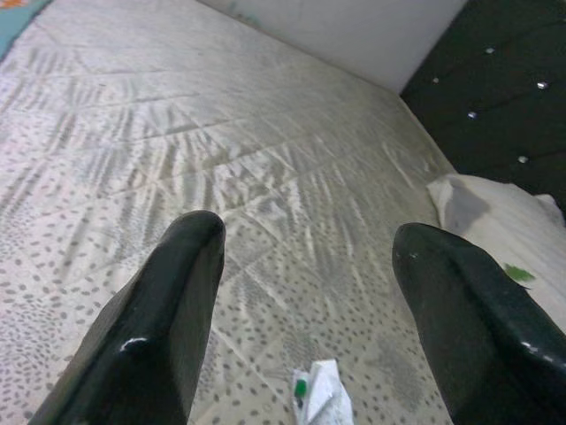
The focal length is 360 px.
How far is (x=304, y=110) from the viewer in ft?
3.285

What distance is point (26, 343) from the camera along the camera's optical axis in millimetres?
329

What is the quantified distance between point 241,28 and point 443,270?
4.371ft

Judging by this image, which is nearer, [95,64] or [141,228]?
[141,228]

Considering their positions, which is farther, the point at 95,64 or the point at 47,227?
the point at 95,64

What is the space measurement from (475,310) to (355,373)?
0.454 meters

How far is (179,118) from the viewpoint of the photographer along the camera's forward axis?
0.687 meters

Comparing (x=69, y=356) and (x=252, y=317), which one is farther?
(x=252, y=317)

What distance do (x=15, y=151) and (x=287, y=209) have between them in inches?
15.98

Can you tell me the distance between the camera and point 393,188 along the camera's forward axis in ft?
3.063

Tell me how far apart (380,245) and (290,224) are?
0.676 ft

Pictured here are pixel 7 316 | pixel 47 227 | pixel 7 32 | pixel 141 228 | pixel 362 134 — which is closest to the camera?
pixel 7 316

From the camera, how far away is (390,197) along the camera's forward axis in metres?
0.885

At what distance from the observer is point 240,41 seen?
3.736 ft

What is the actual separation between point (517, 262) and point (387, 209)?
27.8cm

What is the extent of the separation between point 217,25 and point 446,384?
126.6 centimetres

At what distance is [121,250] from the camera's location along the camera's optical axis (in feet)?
1.436

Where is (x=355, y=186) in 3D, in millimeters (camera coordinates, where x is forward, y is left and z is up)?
(834, -155, 64)

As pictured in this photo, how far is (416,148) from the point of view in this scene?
4.071 feet

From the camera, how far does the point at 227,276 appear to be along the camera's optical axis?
0.485m

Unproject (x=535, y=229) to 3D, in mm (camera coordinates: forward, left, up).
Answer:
(734, -501, -31)

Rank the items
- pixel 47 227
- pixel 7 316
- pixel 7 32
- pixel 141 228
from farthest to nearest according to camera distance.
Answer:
pixel 7 32 → pixel 141 228 → pixel 47 227 → pixel 7 316

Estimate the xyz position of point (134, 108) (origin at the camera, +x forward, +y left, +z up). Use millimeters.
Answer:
(642, 276, 189)
